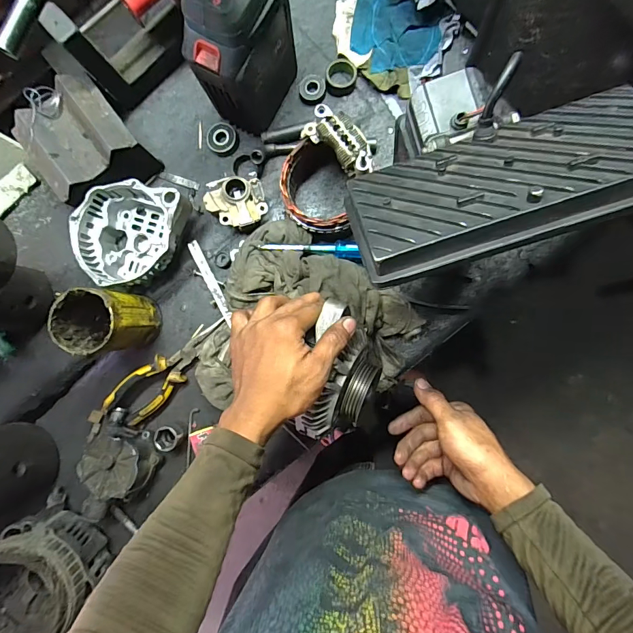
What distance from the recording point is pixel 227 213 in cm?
49.2

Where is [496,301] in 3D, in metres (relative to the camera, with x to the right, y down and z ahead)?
(0.594, -0.048, 1.254)

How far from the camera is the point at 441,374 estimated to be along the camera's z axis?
127.6 centimetres

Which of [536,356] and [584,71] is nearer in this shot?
[584,71]

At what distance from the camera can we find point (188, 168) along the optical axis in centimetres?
53.3

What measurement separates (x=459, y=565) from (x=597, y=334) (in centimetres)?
117.3

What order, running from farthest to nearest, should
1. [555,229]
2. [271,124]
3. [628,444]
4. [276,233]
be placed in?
[628,444], [271,124], [276,233], [555,229]

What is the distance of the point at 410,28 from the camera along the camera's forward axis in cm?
48.9

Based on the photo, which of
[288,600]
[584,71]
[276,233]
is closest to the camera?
[288,600]

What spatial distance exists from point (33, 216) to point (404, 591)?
0.653 m

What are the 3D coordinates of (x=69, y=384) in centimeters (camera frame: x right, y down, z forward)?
(-36.6, 10.2, 56.4)

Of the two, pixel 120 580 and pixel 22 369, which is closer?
pixel 120 580

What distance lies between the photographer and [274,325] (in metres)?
0.345

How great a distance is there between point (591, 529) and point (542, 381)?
0.488 m

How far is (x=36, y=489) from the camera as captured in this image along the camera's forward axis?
1.678ft

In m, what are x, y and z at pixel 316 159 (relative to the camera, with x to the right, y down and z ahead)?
(0.000, -0.213, 0.515)

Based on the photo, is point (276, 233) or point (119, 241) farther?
point (119, 241)

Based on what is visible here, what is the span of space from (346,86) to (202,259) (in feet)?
0.986

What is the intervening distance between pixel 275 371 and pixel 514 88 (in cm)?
40.6

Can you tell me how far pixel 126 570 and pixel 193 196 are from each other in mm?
432

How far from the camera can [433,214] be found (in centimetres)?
24.8

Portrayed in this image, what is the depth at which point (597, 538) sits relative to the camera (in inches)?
48.21

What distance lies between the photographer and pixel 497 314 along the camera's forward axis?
4.163 ft
